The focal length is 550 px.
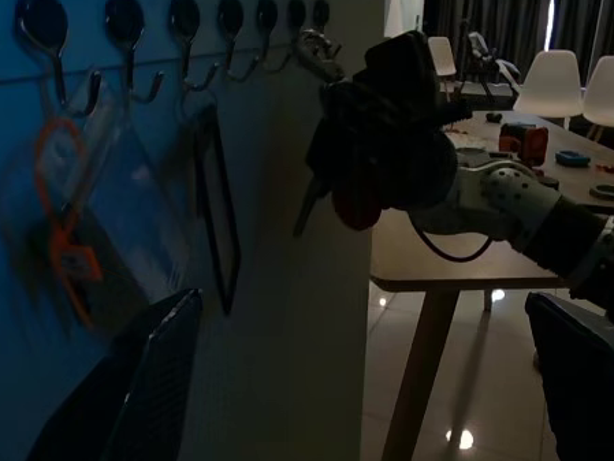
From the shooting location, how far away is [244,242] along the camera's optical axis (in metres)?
0.352

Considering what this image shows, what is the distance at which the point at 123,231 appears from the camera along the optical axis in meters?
0.230

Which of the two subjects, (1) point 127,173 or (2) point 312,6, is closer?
(1) point 127,173

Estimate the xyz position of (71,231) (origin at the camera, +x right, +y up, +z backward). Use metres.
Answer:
(-0.087, -0.001, -0.204)

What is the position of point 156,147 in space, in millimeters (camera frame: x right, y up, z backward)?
(-70, 39, -259)

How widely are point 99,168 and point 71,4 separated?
62 mm

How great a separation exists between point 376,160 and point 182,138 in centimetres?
13.2

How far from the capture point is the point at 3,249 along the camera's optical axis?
0.646 feet

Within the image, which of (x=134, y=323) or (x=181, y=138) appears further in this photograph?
(x=181, y=138)

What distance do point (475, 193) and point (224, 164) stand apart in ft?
0.679

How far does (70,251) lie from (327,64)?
256 mm

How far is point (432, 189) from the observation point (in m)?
0.375

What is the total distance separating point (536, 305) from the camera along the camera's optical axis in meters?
0.104

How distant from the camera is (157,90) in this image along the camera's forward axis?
255 millimetres

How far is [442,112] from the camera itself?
1.146 feet

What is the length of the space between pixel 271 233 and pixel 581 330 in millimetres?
303

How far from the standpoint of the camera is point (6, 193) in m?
0.194

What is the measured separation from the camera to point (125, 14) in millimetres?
234

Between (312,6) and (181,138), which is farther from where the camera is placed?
(312,6)

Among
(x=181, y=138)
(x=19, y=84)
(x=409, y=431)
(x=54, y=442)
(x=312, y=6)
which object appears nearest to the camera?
(x=54, y=442)

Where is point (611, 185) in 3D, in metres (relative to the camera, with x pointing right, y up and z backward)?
(0.539, 0.080, -0.946)

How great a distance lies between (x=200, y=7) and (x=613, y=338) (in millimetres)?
253

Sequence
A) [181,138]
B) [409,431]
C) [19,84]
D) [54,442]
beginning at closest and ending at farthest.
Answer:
[54,442]
[19,84]
[181,138]
[409,431]
